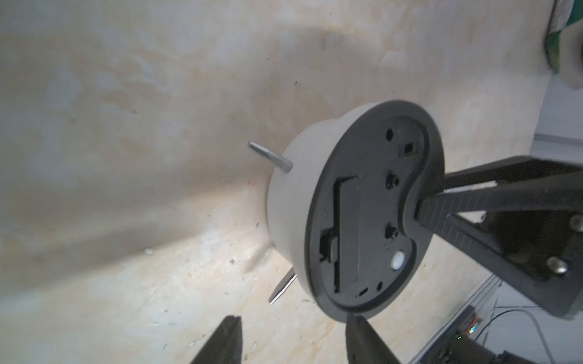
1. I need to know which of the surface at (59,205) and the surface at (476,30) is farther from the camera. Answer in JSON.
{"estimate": "surface at (476,30)"}
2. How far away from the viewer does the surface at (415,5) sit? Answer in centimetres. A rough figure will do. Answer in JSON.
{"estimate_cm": 18}
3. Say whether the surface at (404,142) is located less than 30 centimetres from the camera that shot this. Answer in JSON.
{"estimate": true}
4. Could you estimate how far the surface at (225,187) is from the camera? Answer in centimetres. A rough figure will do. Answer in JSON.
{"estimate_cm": 12}
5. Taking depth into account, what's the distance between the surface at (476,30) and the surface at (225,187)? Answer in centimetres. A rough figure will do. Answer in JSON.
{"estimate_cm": 29}
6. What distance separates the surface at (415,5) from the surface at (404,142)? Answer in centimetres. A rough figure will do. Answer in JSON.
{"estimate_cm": 13}
